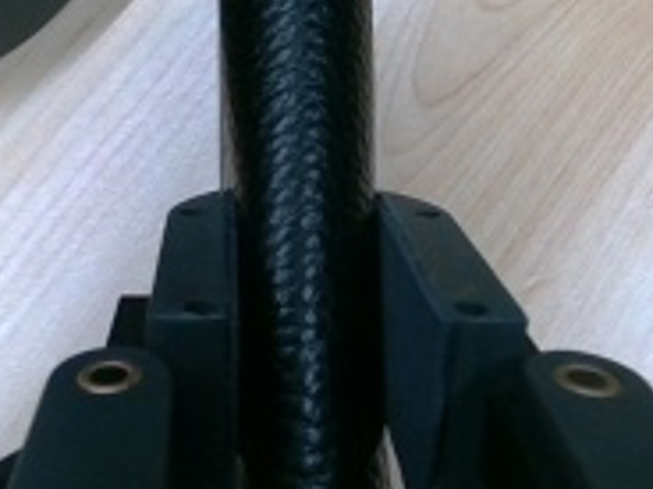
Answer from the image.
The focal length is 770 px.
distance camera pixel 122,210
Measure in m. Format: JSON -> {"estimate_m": 0.187}
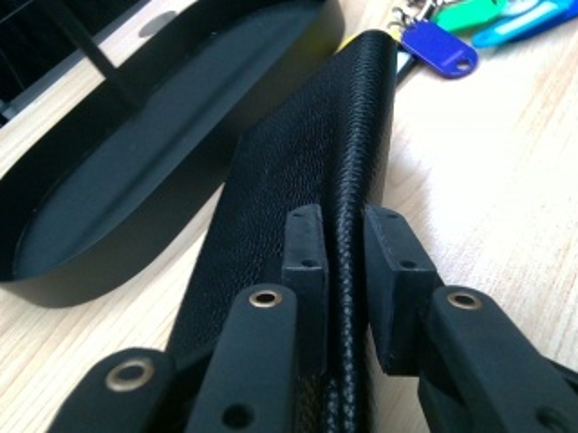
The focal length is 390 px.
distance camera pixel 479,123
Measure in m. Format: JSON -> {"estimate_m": 0.176}
